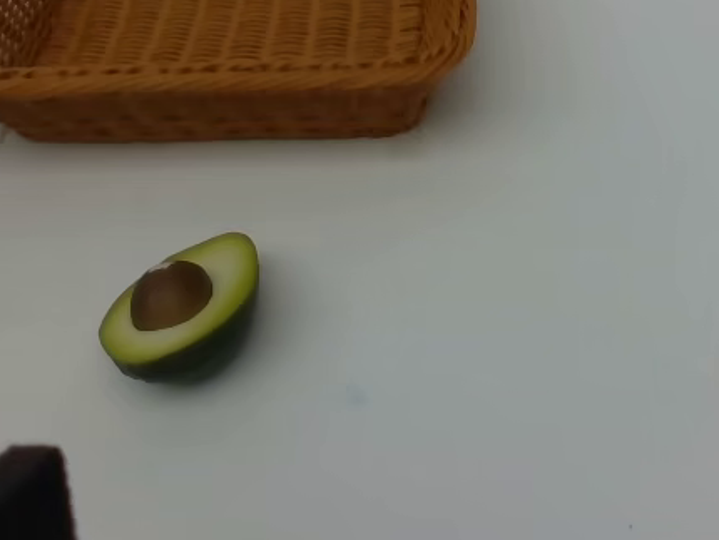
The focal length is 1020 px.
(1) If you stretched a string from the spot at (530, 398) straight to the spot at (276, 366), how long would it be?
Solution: approx 11.5 cm
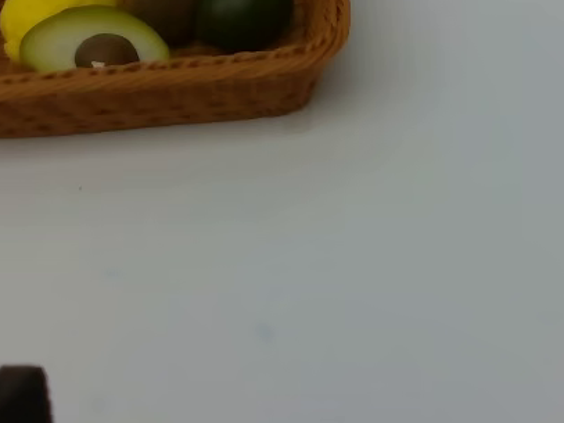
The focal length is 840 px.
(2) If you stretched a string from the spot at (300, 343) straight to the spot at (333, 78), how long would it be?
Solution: approx 21.1 cm
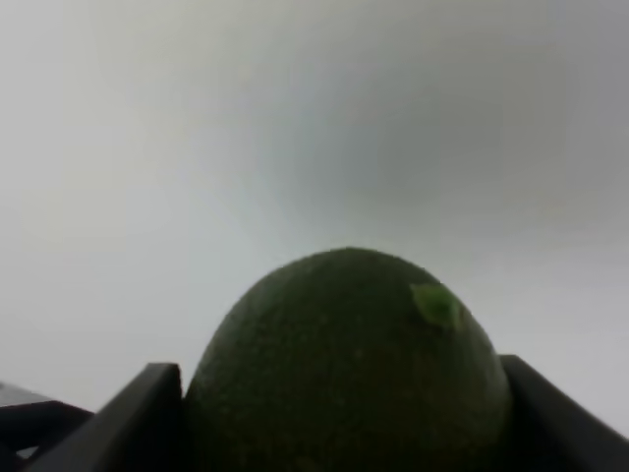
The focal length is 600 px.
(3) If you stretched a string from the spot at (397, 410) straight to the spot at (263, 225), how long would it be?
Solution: approx 10.6 cm
